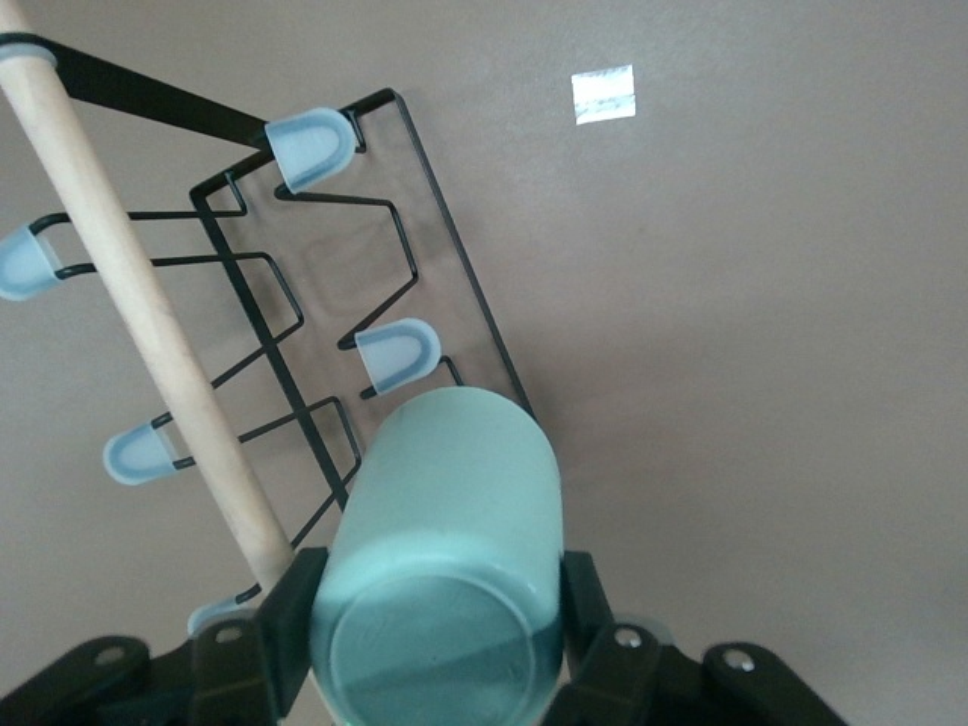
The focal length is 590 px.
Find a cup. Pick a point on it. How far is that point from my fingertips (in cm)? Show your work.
Where the fingertips would meet: pixel (449, 578), depth ≈ 16.4 cm
Cup: pixel (439, 567), depth ≈ 11.7 cm
Ahead = object depth - fingertip depth = 11.7 - 16.4 = -4.7 cm
Right of the fingertips ≈ 0.1 cm
Down from the fingertips ≈ -1.9 cm
Distance = √(ahead² + right² + down²) = √((-4.7)² + 0.1² + (-1.9)²) = 5.1 cm
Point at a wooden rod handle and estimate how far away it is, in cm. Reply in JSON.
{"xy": [144, 325], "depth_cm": 15.0}
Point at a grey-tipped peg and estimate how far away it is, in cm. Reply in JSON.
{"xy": [397, 351], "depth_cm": 17.9}
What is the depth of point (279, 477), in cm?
37.1
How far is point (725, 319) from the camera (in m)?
0.313
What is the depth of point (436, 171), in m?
0.315
